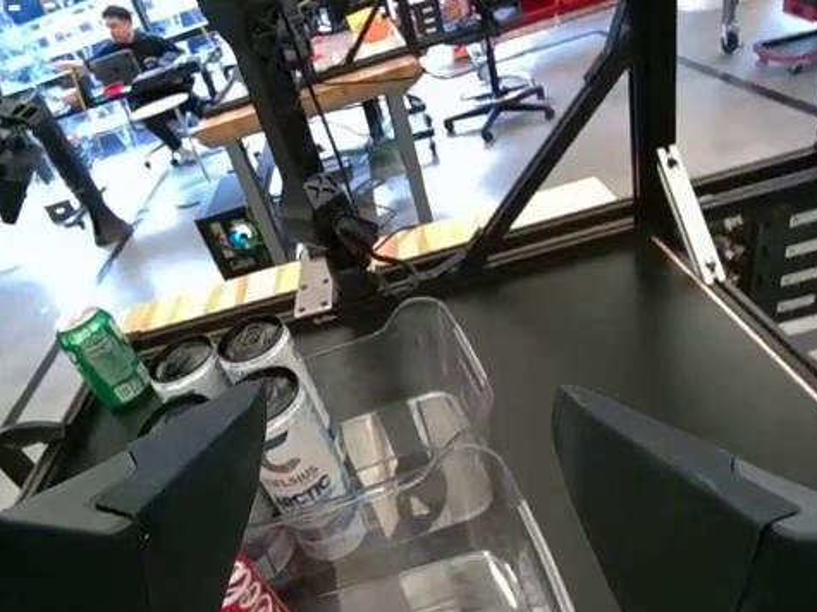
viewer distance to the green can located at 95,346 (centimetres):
63.9
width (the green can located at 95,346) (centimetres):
6.3
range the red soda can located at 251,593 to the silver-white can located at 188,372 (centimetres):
16.8
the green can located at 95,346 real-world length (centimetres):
12.5
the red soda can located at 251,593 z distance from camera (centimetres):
32.6
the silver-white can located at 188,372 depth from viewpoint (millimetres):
421
